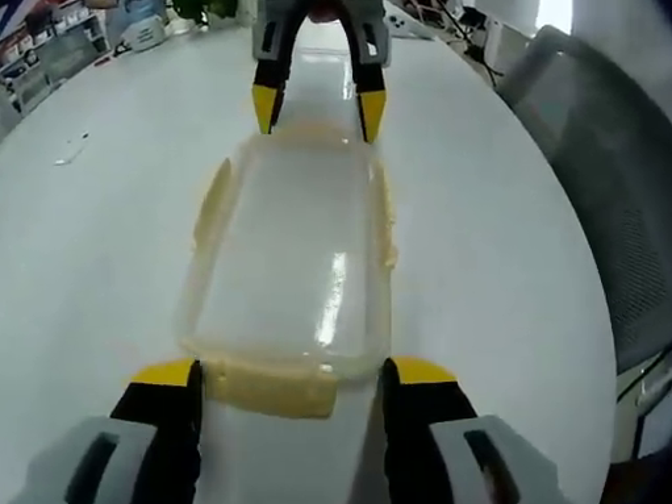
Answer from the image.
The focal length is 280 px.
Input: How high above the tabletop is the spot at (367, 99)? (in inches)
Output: 1.6 in
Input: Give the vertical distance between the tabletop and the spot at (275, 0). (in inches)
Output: 4.6 in
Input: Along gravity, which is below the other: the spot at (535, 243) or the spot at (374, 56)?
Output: the spot at (535, 243)
